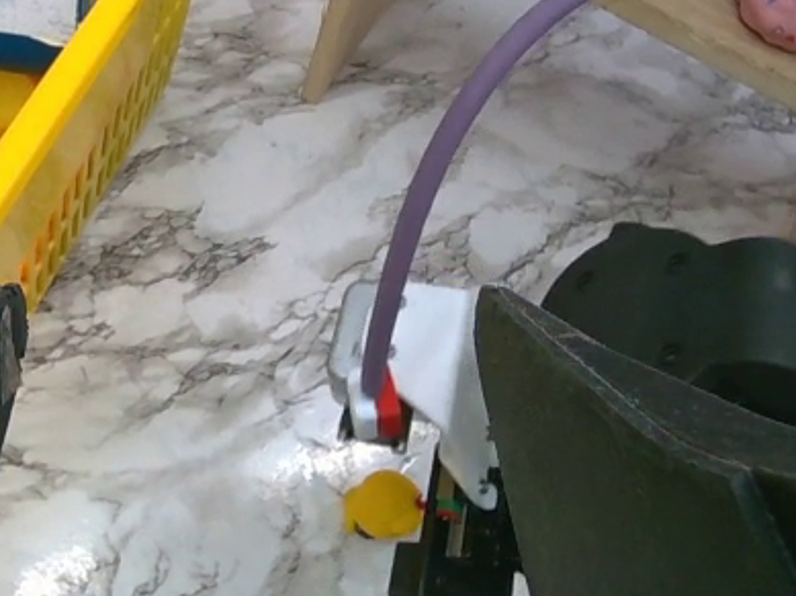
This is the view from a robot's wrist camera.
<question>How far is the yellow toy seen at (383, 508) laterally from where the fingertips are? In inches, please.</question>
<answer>2.5 in to the right.</answer>
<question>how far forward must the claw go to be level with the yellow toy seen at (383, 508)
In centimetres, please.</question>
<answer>7.4 cm more.</answer>
